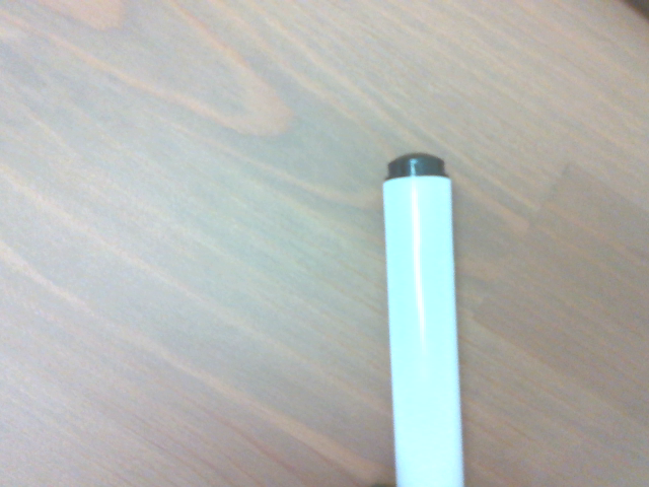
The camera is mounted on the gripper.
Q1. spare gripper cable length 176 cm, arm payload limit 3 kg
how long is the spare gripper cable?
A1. 176 cm

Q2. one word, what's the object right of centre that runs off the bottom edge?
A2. Marker

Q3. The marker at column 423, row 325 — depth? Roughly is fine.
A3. 130 mm

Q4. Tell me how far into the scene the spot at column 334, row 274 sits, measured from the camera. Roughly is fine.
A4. 143 mm

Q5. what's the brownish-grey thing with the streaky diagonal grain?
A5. a wood surface

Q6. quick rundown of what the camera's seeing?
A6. A white marker with a black end is lying on a wood-grain surface. It runs off the bottom of the frame, and the rest of the surface is mostly clear. The image is a bit blurry and washed out.

